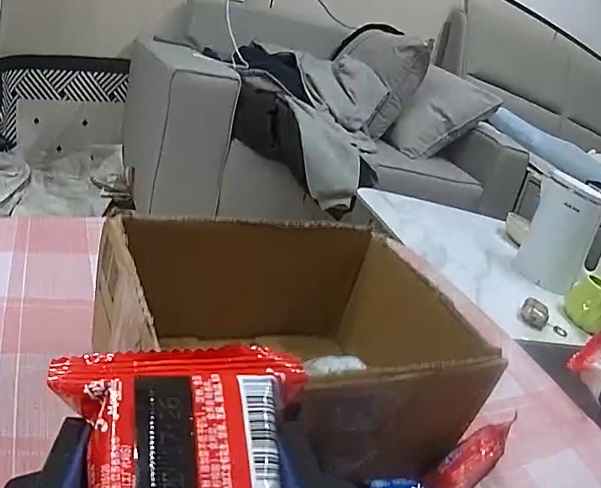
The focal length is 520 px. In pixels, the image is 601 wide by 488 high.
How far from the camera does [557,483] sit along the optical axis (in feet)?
1.20

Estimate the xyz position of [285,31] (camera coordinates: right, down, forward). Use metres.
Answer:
(-0.031, -0.966, 2.223)

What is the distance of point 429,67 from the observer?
231.0 centimetres

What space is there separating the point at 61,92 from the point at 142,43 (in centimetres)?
44.2

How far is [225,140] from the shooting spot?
1524 millimetres

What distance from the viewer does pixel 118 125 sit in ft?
7.21

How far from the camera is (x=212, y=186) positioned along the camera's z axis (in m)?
1.58

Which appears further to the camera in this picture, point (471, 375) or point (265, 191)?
point (265, 191)

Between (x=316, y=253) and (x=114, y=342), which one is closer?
(x=114, y=342)

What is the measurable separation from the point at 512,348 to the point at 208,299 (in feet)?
1.20

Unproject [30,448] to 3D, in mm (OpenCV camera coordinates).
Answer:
(-176, 136, 290)

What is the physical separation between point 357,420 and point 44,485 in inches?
8.73

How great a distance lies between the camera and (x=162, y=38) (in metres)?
2.02

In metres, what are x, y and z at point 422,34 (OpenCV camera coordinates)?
(0.724, -1.165, 2.688)

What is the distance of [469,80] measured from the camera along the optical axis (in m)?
2.80

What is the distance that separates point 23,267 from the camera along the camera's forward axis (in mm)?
483

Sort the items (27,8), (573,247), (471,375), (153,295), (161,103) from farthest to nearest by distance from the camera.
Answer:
(27,8) > (161,103) > (573,247) > (153,295) > (471,375)

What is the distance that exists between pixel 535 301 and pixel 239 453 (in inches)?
41.14

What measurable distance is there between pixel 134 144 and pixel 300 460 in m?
1.93

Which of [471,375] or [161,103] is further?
[161,103]

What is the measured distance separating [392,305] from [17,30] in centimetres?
209.9

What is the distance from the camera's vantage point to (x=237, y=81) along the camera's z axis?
4.766 ft

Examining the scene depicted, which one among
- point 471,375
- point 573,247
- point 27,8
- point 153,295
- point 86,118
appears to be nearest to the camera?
point 471,375
